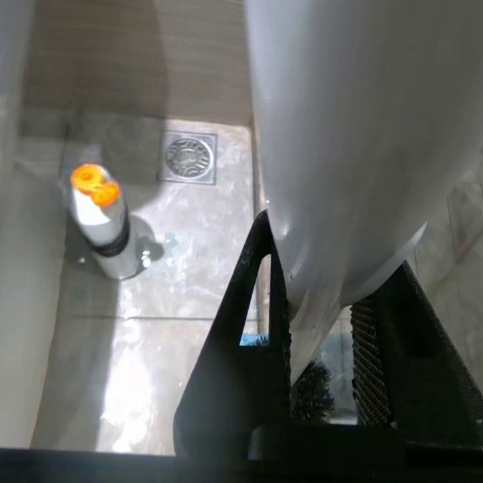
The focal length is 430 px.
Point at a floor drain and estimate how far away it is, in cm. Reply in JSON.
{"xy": [188, 159], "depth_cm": 77.5}
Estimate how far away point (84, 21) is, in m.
0.570
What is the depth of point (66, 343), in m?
0.637
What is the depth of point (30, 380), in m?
0.563
